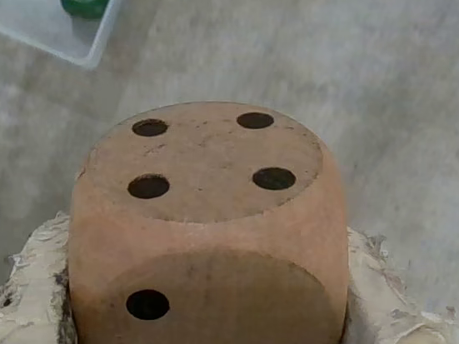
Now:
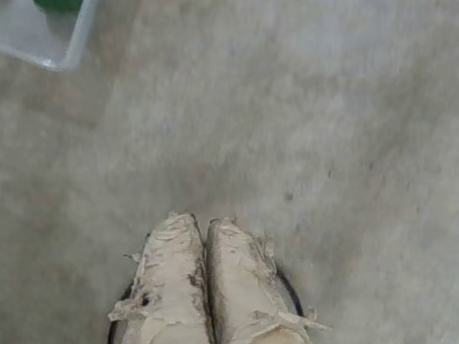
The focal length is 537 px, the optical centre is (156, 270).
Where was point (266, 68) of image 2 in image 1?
[265, 76]
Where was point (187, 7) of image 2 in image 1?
[196, 19]
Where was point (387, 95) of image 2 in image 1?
[371, 104]
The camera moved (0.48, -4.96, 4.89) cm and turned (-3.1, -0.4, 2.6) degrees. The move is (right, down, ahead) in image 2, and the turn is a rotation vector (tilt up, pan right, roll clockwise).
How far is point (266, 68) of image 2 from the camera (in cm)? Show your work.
Match in image 1: (265, 76)
Lens distortion: small
Corrected for the turn = (265, 76) rotated by (3.1, 0.4, -2.6) degrees = (262, 37)
Disparity in y = 37 - 68 = -31 px
Pixels from centre = 37 - 270 = -233 px
Depth = (focal length * move down - pixels from centre * move ahead) / disparity = (537 * (-4.96) - (-233) * 4.89) / (-31) = (-2663.52 - (-1139.37)) / (-31) = -1524.15 / (-31) = 49.2 cm
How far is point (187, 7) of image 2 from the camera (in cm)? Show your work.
Match in image 1: (196, 19)
Lens distortion: small
Corrected for the turn = (196, 19) rotated by (3.1, 0.4, -2.6) degrees = (189, -19)
Disparity in y = -19 - 7 = -26 px
Pixels from centre = -19 - 270 = -289 px
Depth = (focal length * move down - pixels from centre * move ahead) / disparity = (537 * (-4.96) - (-289) * 4.89) / (-26) = (-2663.52 - (-1413.21)) / (-26) = -1250.31 / (-26) = 48.1 cm
